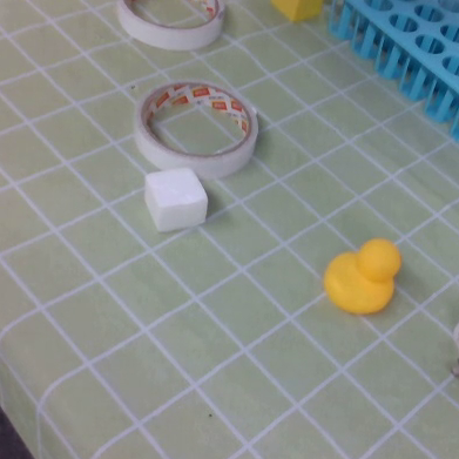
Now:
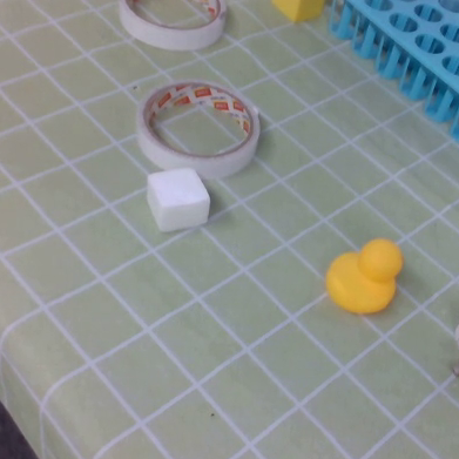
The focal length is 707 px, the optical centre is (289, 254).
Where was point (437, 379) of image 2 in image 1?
[435, 380]
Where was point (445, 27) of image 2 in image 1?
[445, 27]
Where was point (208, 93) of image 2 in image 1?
[206, 92]
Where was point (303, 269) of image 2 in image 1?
[301, 269]
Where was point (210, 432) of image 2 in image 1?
[208, 433]
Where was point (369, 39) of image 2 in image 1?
[368, 39]
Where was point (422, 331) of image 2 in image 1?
[420, 332]
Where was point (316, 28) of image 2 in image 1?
[315, 28]
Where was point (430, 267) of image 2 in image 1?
[429, 267]
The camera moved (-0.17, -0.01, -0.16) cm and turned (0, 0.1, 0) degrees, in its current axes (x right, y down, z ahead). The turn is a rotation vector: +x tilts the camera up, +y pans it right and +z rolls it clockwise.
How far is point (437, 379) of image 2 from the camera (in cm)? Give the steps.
Same point in image 1: (435, 380)
Lens distortion: small
Without the rotation = (435, 380) rotated by (0, -0.1, 0) degrees = (434, 380)
Shift in x = 434 - 437 = -3 px, too small to triangulate
Depth by eye ≈ 45.6 cm
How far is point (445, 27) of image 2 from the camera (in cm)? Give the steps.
Same point in image 1: (445, 27)
Lens distortion: small
Without the rotation = (445, 27) rotated by (0, -0.1, 0) degrees = (444, 27)
Shift in x = 444 - 445 = -1 px, too small to triangulate
Depth by eye ≈ 62.0 cm
